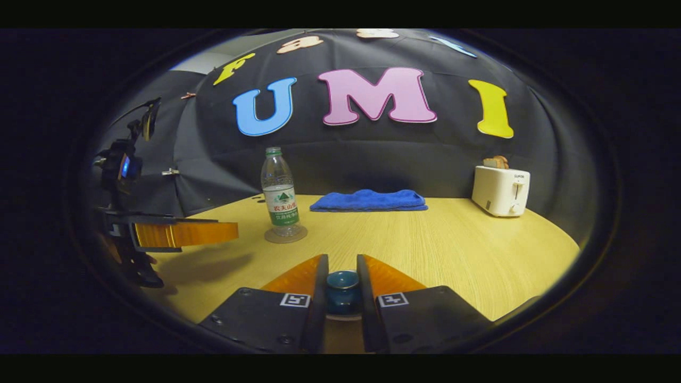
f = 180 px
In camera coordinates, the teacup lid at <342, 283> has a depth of 9.9 centimeters.
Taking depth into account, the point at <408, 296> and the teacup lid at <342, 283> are 4.7 centimeters apart.
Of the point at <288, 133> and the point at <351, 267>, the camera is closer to the point at <351, 267>.
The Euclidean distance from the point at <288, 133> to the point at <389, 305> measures 69.3 centimeters.
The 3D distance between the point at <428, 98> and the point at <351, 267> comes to 60.5 centimeters.
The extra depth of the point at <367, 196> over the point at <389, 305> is 53.7 centimeters.
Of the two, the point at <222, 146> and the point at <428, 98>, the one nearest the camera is the point at <428, 98>.
